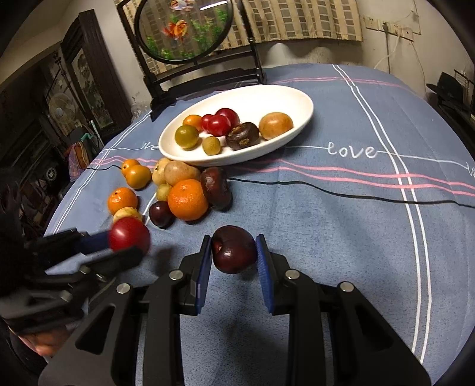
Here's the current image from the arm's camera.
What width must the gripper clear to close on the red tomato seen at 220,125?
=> Something like 3.2 cm.
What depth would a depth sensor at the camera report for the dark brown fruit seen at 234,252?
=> 10.2 cm or so.
